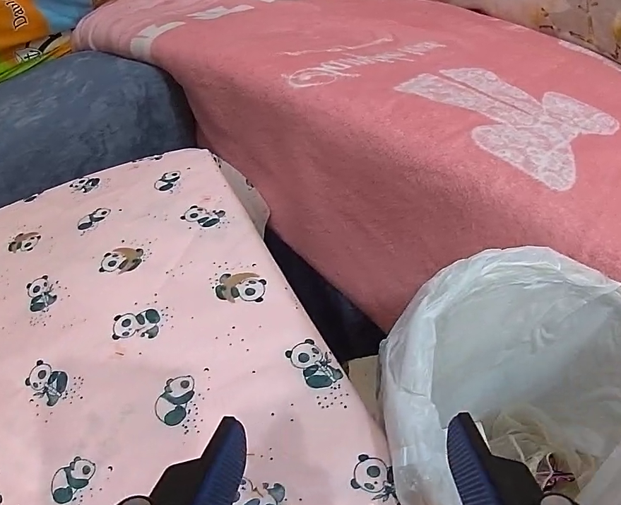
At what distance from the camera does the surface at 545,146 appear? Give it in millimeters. 379 millimeters
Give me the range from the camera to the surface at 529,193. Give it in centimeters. 32.5 centimeters
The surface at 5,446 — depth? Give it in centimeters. 20.1 centimeters
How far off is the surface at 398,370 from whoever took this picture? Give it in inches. 8.9 inches
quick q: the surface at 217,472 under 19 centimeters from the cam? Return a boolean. true
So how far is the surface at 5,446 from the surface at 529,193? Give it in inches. 16.8 inches
